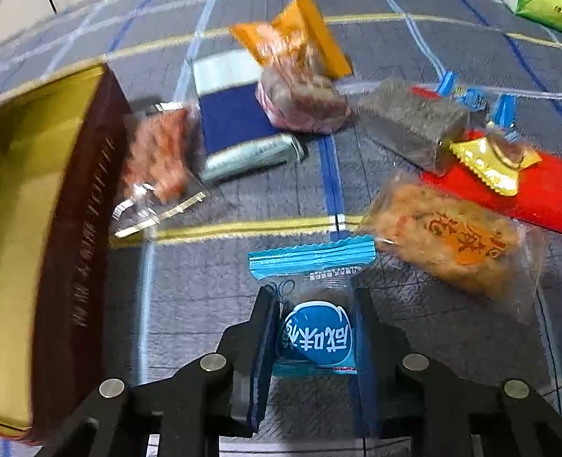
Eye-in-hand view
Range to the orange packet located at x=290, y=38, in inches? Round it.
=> 8 in
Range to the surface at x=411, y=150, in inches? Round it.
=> 7 in
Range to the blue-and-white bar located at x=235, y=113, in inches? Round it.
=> 8 in
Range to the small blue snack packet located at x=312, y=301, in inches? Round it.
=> 4 in
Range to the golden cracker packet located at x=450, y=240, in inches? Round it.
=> 6 in
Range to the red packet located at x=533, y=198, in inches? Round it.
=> 6 in
